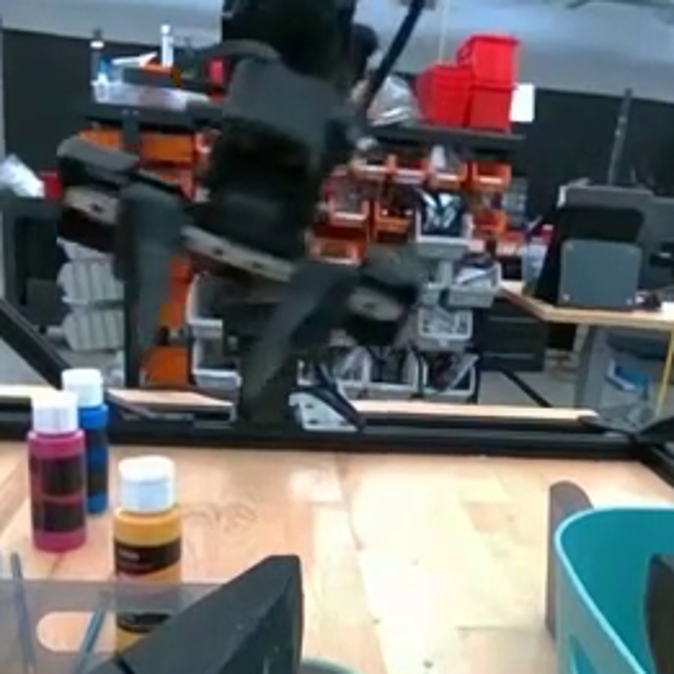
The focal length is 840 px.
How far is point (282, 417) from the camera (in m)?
0.767
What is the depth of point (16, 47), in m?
4.610
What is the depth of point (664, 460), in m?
0.774
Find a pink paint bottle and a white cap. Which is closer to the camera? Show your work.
Pink paint bottle: at (58, 437), depth ≈ 51.7 cm
White cap: at (143, 473), depth ≈ 42.6 cm
Comparison: 42.6 < 51.7
Closer: white cap
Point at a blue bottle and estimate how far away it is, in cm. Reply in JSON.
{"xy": [86, 386], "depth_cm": 56.5}
